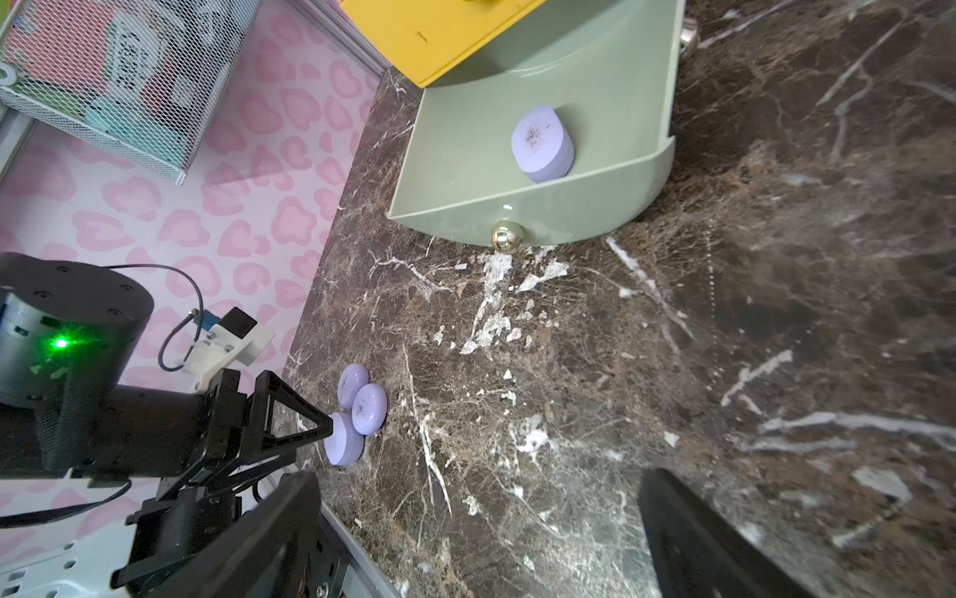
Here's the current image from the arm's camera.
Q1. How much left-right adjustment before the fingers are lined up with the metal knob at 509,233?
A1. right by 22 millimeters

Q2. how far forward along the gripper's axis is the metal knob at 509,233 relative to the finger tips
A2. 160 millimeters

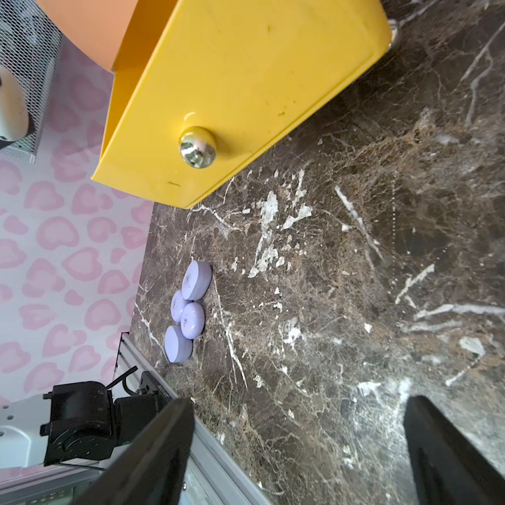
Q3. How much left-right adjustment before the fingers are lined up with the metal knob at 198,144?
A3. left by 57 millimeters

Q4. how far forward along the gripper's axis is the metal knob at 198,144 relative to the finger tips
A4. 110 millimeters

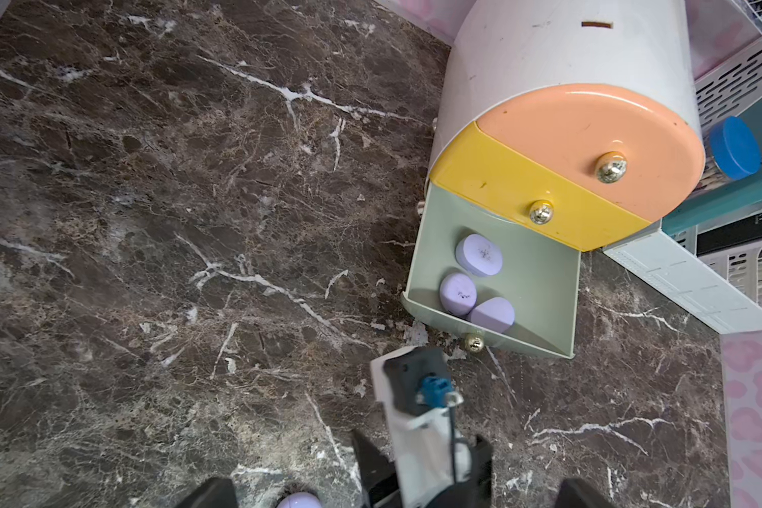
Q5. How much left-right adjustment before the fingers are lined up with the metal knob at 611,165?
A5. right by 173 millimeters

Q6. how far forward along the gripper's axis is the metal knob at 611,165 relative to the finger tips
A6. 227 millimeters

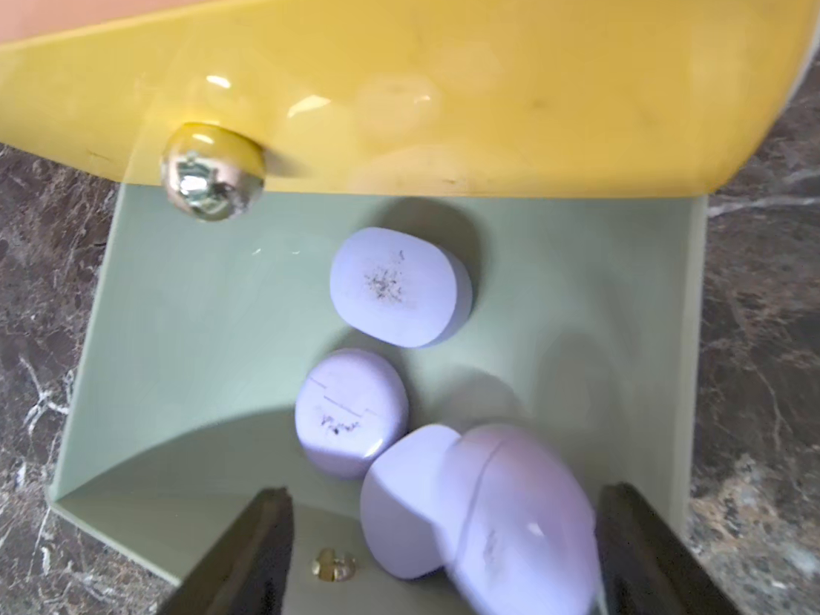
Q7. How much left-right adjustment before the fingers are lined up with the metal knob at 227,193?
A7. left by 43 millimeters

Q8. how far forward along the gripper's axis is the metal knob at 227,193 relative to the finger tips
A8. 30 millimeters

